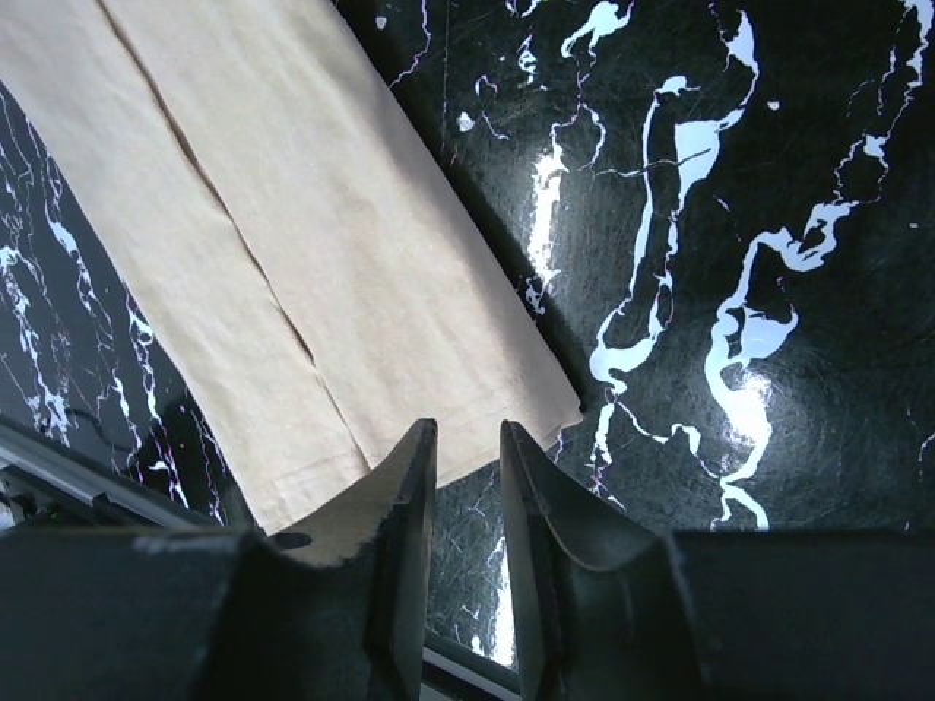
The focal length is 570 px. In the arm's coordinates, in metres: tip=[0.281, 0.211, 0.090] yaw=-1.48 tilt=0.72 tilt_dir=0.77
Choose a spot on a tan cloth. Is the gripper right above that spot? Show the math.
Tan cloth: at (329, 303)
Going straight down, the gripper lands at: (571, 347)
Gap right in the image: about -0.115 m
Gap up in the image: about 0.006 m
Image right, in the arm's axes = (cos(yaw), sin(yaw)) = (cos(-1.48), sin(-1.48)) = (0.091, -0.996)
Image up, in the arm's axes = (-sin(yaw), cos(yaw)) = (0.996, 0.091)
Move = gap right * image right + gap up * image up = -0.115 * (0.091, -0.996) + 0.006 * (0.996, 0.091) = (-0.004, 0.115) m
Goal = tip + move = (0.281, 0.211) + (-0.004, 0.115) = (0.277, 0.326) m
Distance to move = sqrt((-0.004)^2 + 0.115^2) = 0.115 m
Lined up (within 0.02 m)? 0.115 >= 0.02, so no
